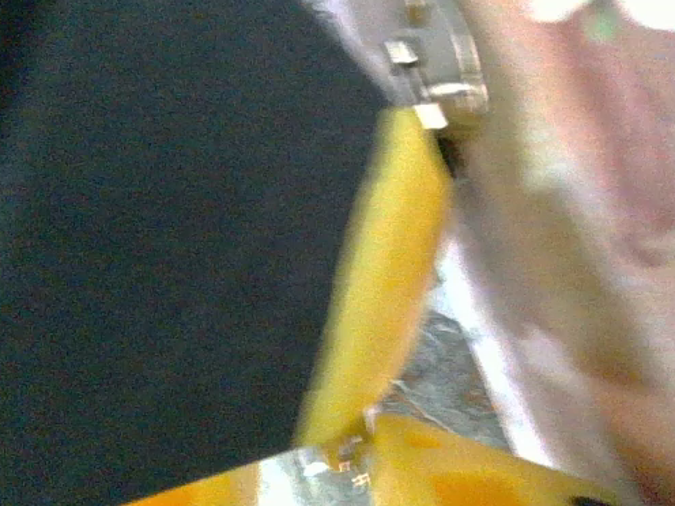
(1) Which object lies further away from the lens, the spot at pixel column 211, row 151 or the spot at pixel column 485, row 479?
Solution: spot at pixel column 485, row 479
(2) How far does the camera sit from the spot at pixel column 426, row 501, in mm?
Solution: 65
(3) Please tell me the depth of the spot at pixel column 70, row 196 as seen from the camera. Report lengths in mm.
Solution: 37
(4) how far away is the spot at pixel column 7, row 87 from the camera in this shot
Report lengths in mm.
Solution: 35
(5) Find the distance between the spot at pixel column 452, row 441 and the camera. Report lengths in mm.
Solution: 81
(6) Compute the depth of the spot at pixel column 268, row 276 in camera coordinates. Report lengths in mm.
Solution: 46
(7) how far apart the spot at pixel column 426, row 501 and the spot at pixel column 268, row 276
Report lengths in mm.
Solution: 37
